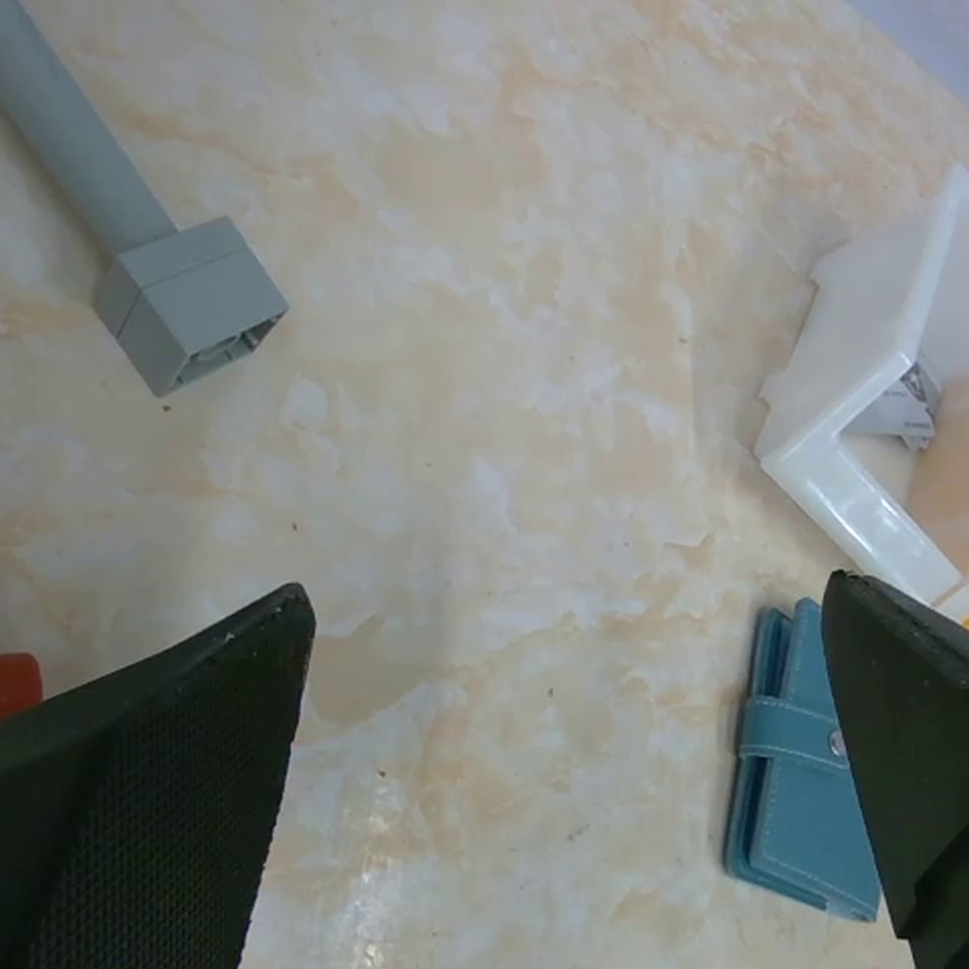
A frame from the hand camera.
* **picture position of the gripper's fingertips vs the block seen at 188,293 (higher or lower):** lower
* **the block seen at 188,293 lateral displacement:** 4 inches left
